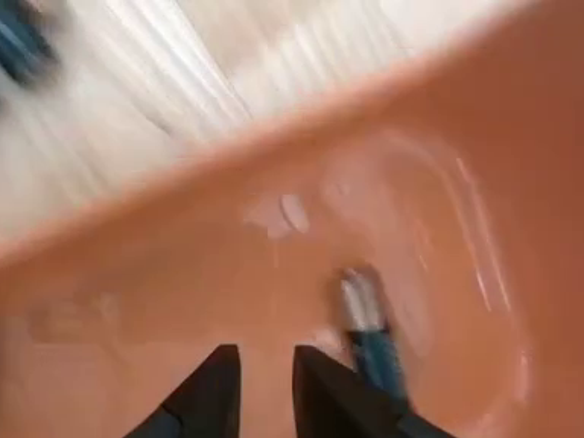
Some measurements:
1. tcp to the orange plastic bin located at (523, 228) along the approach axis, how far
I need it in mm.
44
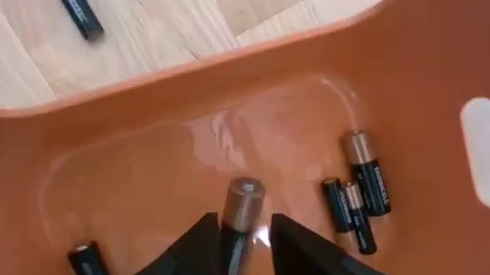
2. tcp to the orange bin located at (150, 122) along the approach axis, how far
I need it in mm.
60
